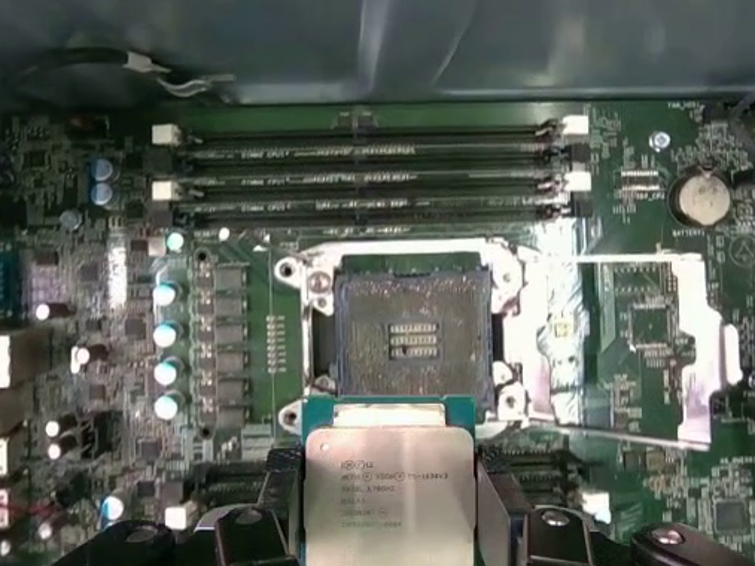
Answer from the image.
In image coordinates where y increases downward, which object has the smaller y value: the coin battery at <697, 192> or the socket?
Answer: The coin battery.
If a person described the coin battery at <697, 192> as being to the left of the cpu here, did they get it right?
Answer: No.
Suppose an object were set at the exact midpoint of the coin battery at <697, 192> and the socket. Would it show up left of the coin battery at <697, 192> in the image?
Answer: Yes.
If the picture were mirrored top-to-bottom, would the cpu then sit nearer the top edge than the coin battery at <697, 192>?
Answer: Yes.
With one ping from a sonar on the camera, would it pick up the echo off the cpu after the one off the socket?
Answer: No.
